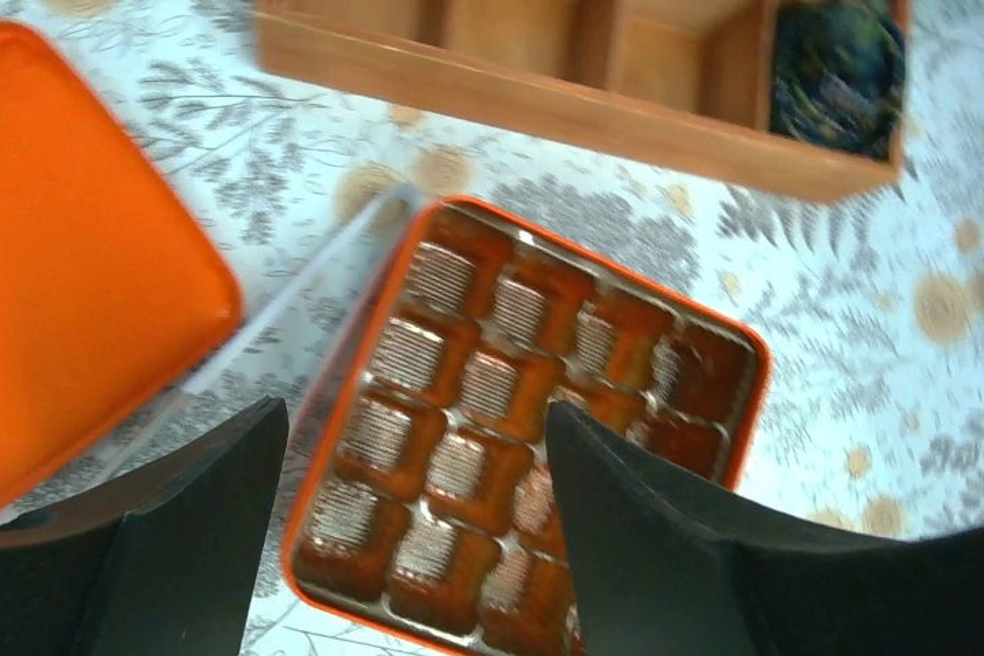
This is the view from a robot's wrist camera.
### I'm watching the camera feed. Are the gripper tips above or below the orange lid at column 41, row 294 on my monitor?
In the image, the gripper tips are below the orange lid at column 41, row 294.

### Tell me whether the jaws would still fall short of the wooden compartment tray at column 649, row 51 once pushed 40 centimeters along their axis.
no

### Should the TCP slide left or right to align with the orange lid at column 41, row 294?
Hmm, left.

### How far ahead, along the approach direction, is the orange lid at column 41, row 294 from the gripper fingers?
Looks like 10.6 centimeters.

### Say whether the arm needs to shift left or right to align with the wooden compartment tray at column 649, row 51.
For the wooden compartment tray at column 649, row 51, it's right.

